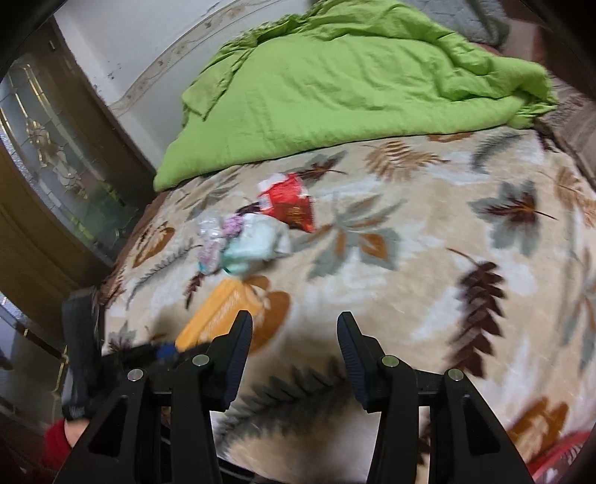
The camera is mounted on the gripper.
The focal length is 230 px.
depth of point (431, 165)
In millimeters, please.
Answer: 281 millimeters
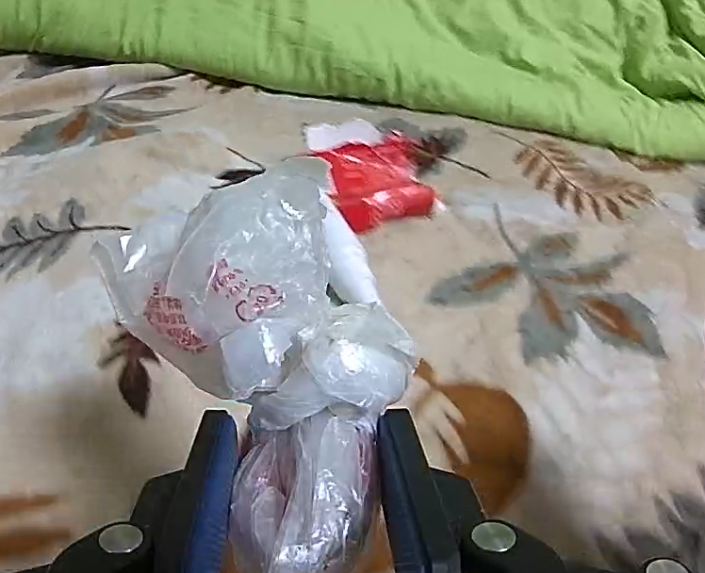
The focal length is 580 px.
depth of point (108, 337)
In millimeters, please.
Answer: 254 millimeters
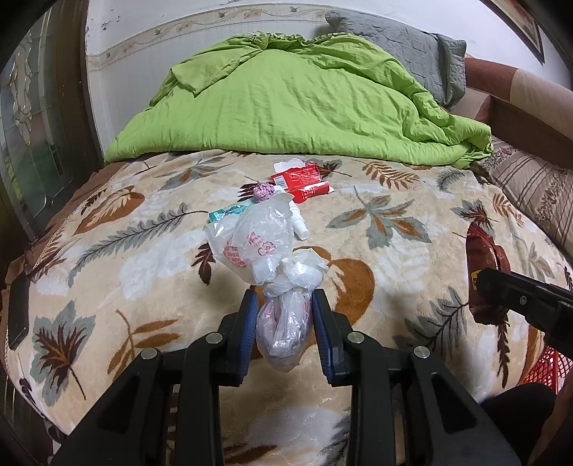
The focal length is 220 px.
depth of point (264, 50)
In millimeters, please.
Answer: 535 millimeters
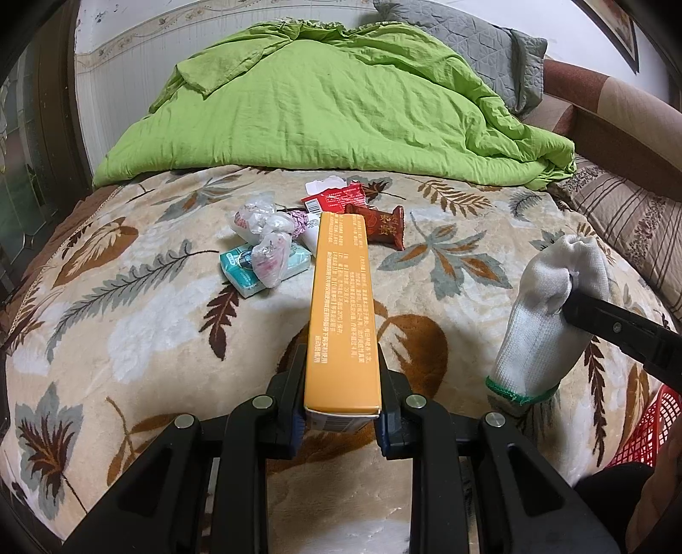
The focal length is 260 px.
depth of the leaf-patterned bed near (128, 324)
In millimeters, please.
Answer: 183 millimeters
